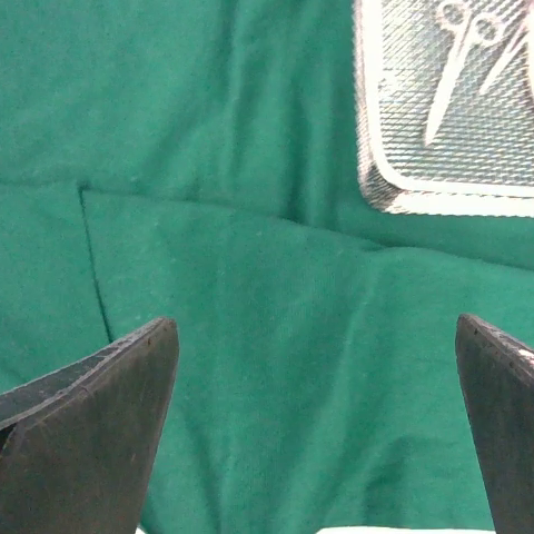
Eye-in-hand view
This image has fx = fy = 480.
Q: What is the distance that the fingertips are from the scissors at (x=462, y=25) in cm?
A: 36 cm
